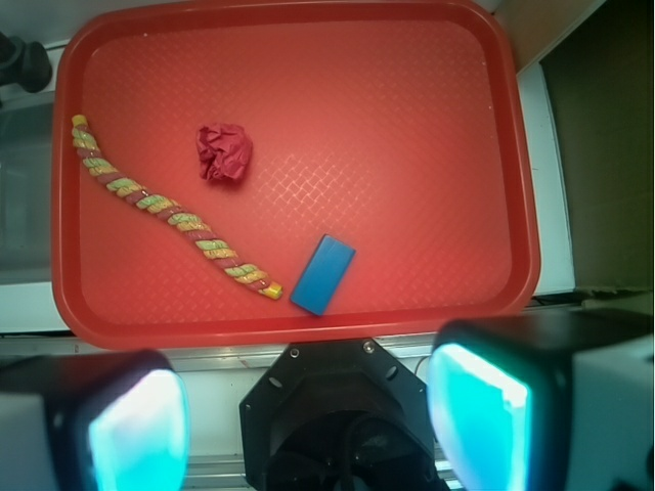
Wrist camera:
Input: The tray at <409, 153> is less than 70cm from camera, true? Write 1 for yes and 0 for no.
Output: 1
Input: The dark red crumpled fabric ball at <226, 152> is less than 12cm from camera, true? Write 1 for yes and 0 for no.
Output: 0
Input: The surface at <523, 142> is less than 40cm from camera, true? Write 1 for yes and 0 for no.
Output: 1
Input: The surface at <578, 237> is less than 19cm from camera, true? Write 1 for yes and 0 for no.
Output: 0
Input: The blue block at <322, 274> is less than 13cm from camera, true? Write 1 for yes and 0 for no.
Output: 0
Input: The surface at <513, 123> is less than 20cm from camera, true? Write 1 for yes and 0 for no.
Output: 0
